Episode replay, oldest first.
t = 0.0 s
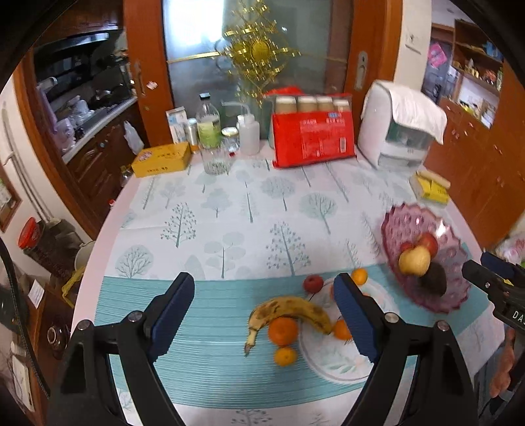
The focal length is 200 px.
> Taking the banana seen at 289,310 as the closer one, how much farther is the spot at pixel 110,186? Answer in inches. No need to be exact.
39 inches.
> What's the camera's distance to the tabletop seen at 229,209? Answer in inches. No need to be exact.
18 inches.
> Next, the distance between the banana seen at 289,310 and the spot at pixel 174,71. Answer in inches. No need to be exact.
29 inches.
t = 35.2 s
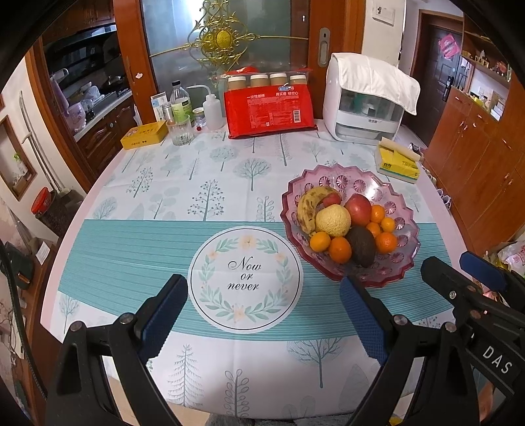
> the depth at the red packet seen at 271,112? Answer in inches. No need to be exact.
22 inches.
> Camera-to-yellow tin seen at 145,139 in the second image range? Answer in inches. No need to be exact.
24 inches.
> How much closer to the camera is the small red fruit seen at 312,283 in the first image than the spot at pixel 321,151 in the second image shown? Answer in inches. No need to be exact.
10 inches.
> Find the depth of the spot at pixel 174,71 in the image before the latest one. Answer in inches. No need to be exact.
20 inches.
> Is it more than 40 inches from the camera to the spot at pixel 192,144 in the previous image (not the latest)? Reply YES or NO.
NO.
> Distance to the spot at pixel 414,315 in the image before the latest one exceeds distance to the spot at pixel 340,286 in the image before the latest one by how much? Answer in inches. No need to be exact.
7 inches.
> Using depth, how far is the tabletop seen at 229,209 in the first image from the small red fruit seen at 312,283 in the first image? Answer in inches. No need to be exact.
10 inches.
